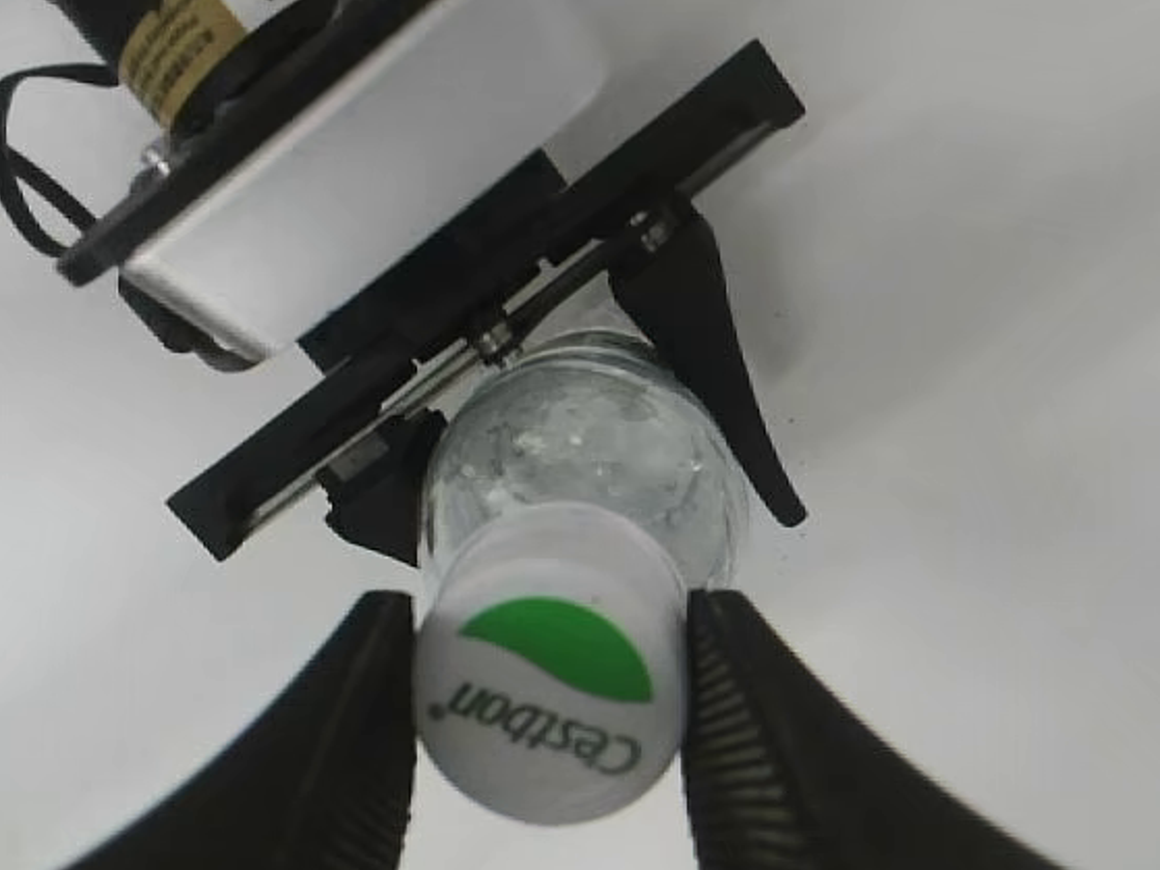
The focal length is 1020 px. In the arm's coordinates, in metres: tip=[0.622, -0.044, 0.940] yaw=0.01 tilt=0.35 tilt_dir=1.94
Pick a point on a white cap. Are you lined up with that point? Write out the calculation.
White cap: pixel (550, 696)
Where the gripper would land: (553, 668)
Gap right in the picture ≈ 0.002 m
Gap up in the picture ≈ 0.004 m
Picture right, in the arm's axes = (cos(yaw), sin(yaw)) = (cos(0.01), sin(0.01)) = (1.000, 0.010)
Picture up, in the arm's axes = (-sin(yaw), cos(yaw)) = (-0.010, 1.000)
Move = gap right × picture right + gap up × picture up = 0.002 × (1.000, 0.010) + 0.004 × (-0.010, 1.000) = (0.002, 0.004) m
Goal = tip + move = (0.622, -0.044) + (0.002, 0.004) = (0.624, -0.040) m
Length of the move = √(0.002² + 0.004²) = 0.004 m
Lined up (within 0.02 m)? 0.004 < 0.02, so yes
